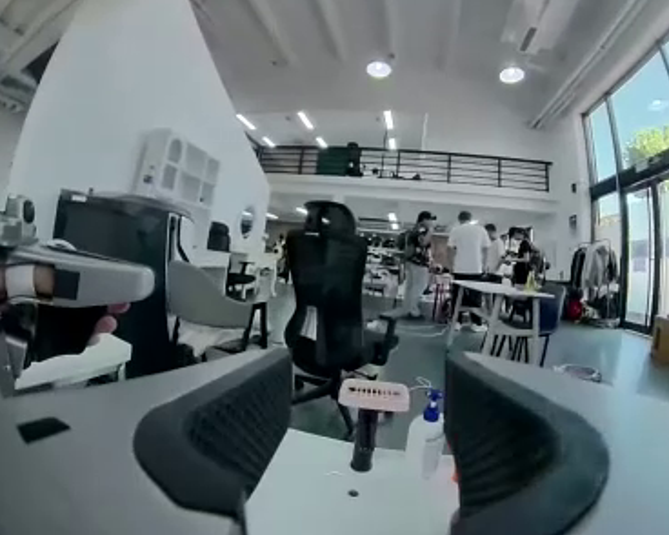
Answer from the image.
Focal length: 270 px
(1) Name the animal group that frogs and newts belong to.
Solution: Frogs and newts are amphibians.
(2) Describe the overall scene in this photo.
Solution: A bright, high-ceilinged indoor workspace is seen past two dark, ridged gripper jaws, with a handheld item and a pump bottle on a white surface between them. Office chairs and tables stand around the room, and several people are gathered near a white table in the background. A balcony with a dark railing runs across the back, and tall windows line the right side.
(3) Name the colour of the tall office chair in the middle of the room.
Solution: The tall office chair is black.
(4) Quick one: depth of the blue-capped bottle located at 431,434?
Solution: 46 cm
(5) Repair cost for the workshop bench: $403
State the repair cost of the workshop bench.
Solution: $403
